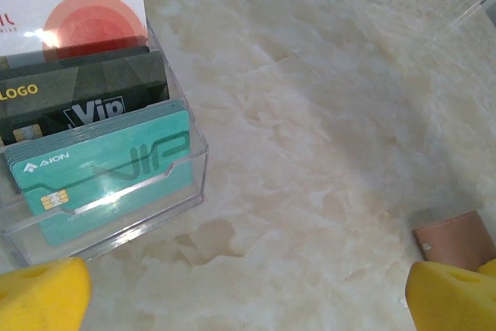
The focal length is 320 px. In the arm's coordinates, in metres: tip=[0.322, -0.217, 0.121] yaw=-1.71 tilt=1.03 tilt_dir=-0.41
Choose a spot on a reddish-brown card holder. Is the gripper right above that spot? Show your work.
Reddish-brown card holder: at (450, 242)
Where the gripper would land: (166, 306)
Gap right in the image ~ 0.226 m
Gap up in the image ~ 0.057 m
Image right, in the arm's axes = (cos(yaw), sin(yaw)) = (cos(-1.71), sin(-1.71)) = (-0.139, -0.990)
Image up, in the arm's axes = (-sin(yaw), cos(yaw)) = (0.990, -0.139)
Move = gap right * image right + gap up * image up = 0.226 * (-0.139, -0.990) + 0.057 * (0.990, -0.139) = (0.025, -0.232) m
Goal = tip + move = (0.322, -0.217) + (0.025, -0.232) = (0.347, -0.449) m
Length of the move = sqrt(0.025**2 + (-0.232)**2) = 0.233 m
Lined up (within 0.02 m)? 0.233 >= 0.02, so no
